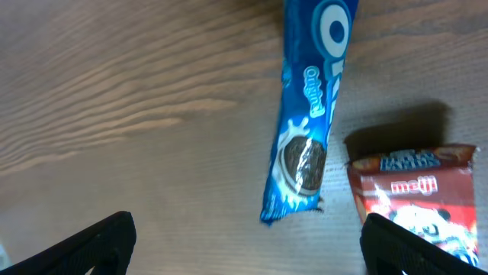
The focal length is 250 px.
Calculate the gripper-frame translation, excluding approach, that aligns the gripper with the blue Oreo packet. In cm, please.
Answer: 4.2 cm right and 7.1 cm up
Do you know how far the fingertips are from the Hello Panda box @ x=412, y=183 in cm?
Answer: 11.3 cm
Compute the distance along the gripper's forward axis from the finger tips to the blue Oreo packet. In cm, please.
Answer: 8.7 cm
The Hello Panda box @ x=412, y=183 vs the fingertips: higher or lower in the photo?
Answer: higher
